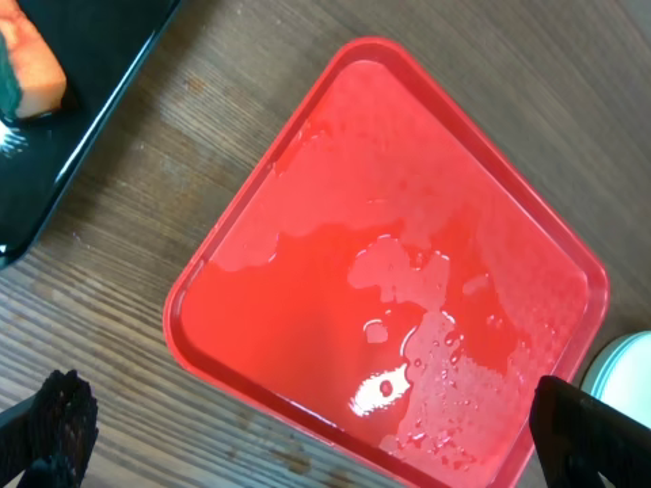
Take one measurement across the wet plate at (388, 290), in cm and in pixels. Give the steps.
Physical size ≈ 29.7 cm
Opposite edges: (312, 432), (498, 153)
Size in pixels = sqrt((498 - 312)^2 + (432 - 153)^2) = 335 px
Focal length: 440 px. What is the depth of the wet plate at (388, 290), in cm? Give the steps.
Distance = focal length * physical size / size in pixels = 440 * 29.7 / 335 = 39.0 cm
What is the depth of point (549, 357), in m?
0.471
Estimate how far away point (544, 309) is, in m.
0.461
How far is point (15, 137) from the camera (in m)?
0.268
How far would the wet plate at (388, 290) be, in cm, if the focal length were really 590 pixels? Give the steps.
Distance = focal length * physical size / size in pixels = 590 * 29.7 / 335 = 52.3 cm
